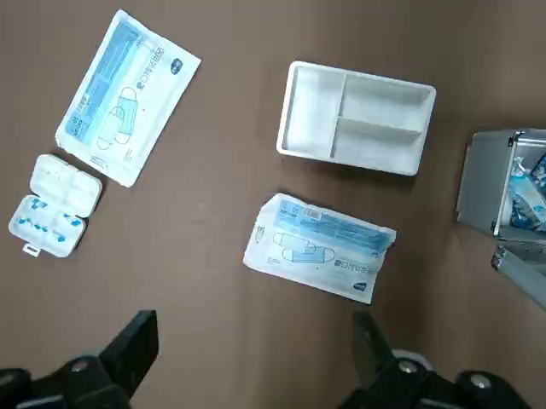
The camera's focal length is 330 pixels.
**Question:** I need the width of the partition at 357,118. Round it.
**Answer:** 15 cm

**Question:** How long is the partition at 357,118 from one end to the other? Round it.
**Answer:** 24 cm

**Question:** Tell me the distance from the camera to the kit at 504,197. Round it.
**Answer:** 47 cm

